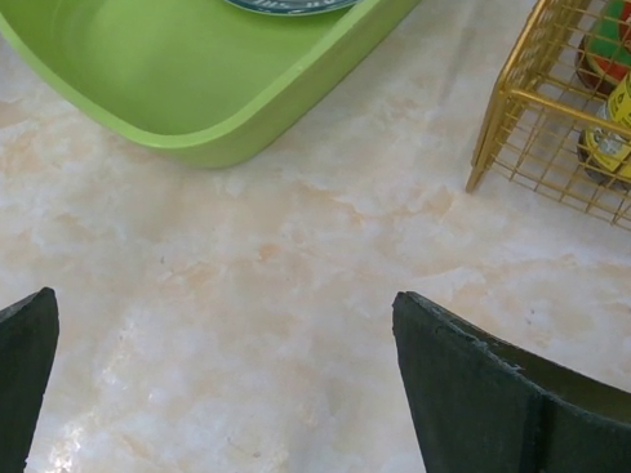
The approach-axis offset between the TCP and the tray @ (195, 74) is 28.7 centimeters.
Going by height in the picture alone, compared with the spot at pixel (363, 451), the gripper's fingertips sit higher.
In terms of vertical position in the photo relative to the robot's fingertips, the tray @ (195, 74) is further up.
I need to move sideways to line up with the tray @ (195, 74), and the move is 2.9 centimeters to the left.
